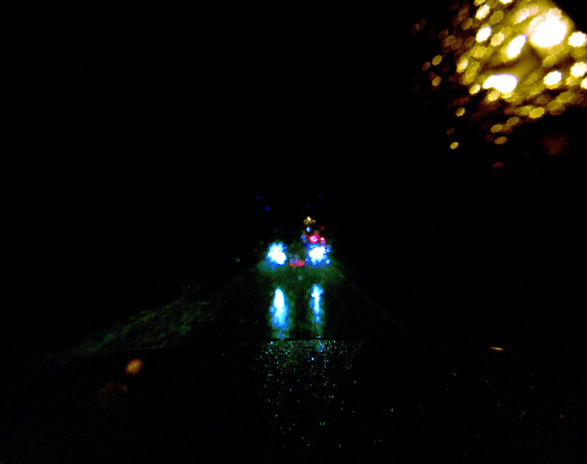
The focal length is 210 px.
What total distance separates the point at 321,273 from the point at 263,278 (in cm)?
239

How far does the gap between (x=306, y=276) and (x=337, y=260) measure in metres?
4.96

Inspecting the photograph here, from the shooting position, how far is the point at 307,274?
311 inches

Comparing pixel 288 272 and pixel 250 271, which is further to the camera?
pixel 250 271

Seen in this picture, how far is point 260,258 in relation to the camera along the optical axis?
13.9 metres

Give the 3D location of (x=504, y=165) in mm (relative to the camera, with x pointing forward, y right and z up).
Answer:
(10177, 10358, 3392)

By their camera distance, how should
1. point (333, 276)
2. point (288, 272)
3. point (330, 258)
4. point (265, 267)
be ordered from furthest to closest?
1. point (330, 258)
2. point (265, 267)
3. point (333, 276)
4. point (288, 272)

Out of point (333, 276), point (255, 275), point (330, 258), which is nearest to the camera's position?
point (333, 276)

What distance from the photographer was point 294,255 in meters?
7.65

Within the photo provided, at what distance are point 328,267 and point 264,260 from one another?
4656 millimetres

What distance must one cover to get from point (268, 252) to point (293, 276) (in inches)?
395

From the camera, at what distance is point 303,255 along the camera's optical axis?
7.61 meters

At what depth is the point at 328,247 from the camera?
22562 millimetres

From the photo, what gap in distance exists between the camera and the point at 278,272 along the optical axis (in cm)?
766

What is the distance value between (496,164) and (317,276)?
34.7 ft

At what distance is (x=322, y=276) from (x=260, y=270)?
3425 millimetres

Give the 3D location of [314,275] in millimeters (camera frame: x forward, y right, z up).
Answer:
(8293, 801, -1644)

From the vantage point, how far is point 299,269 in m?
7.48

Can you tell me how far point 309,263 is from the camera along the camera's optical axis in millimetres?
7910

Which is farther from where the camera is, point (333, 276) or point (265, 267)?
point (265, 267)

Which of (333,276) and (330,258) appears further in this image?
(330,258)

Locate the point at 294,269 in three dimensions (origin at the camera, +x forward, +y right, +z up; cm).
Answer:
(775, -1, -132)

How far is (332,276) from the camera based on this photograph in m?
7.97
